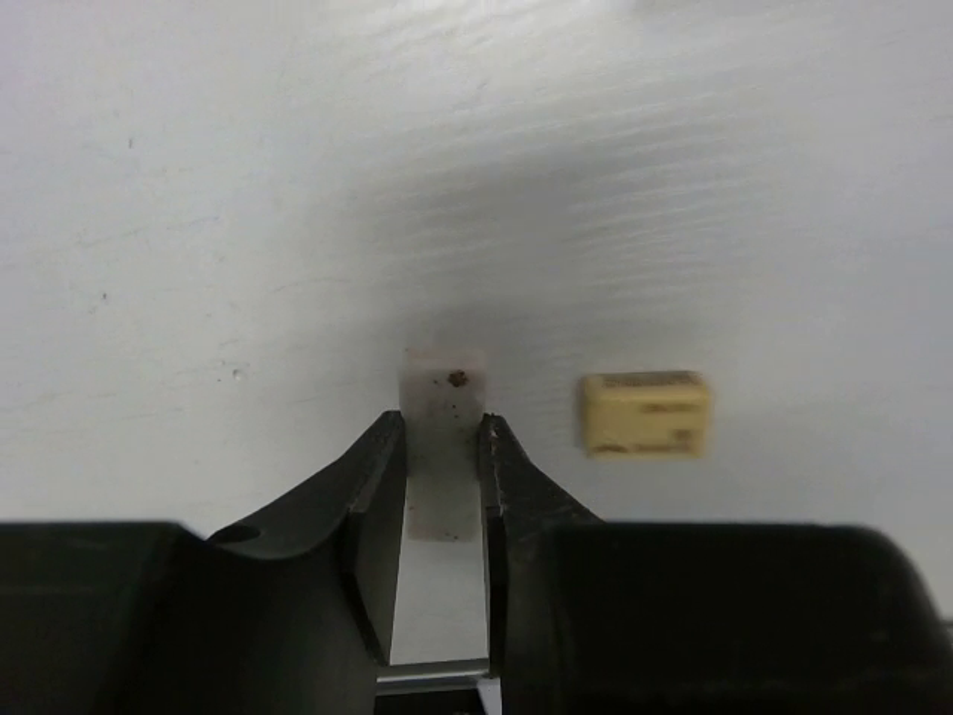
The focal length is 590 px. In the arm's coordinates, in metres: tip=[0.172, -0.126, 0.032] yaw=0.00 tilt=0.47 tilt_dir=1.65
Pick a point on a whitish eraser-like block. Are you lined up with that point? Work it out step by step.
Whitish eraser-like block: pixel (441, 380)
Spot straight below the gripper: (446, 411)
Gap right in the picture: about -0.001 m
Gap up in the picture: about 0.008 m
Picture right, in the arm's axes = (cos(yaw), sin(yaw)) = (cos(0.00), sin(0.00)) = (1.000, 0.000)
Picture up, in the arm's axes = (-sin(yaw), cos(yaw)) = (0.000, 1.000)
Move = gap right * picture right + gap up * picture up = -0.001 * (1.000, 0.000) + 0.008 * (0.000, 1.000) = (-0.001, 0.008) m
Goal = tip + move = (0.172, -0.126) + (-0.001, 0.008) = (0.171, -0.118) m
Distance to move = sqrt((-0.001)^2 + 0.008^2) = 0.008 m
Lined up (within 0.02 m)? 0.008 < 0.02, so yes
